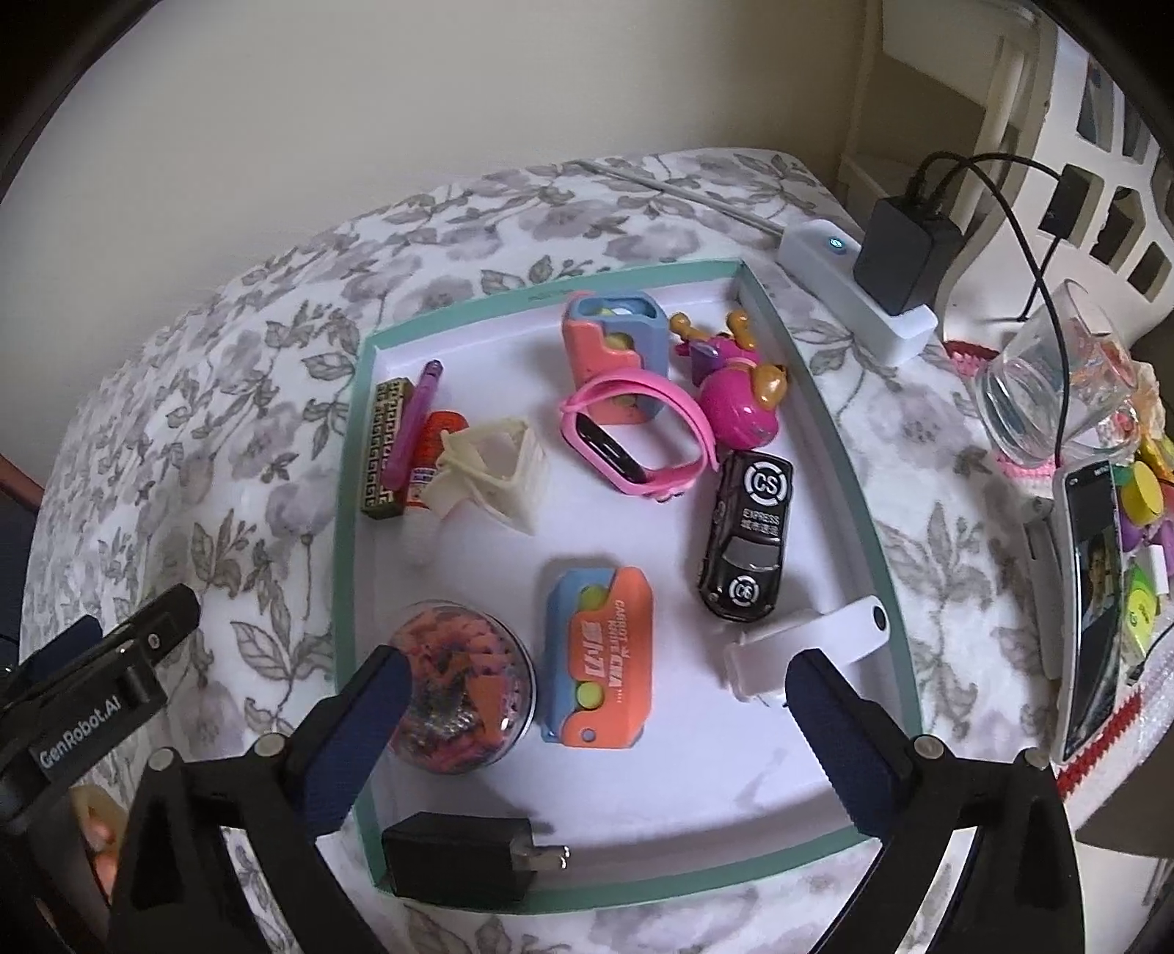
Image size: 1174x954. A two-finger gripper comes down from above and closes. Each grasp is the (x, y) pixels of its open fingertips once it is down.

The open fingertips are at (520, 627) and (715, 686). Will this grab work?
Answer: No

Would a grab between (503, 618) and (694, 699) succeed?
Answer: No

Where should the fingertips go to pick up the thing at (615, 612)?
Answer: [[591, 762], [600, 558]]

